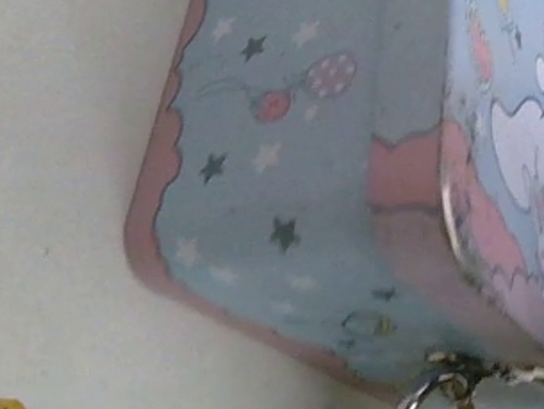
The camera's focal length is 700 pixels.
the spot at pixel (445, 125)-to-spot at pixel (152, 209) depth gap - 3.5 cm
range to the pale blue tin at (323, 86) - 14.0 cm
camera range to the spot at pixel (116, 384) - 15.2 cm
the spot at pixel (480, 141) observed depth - 13.2 cm
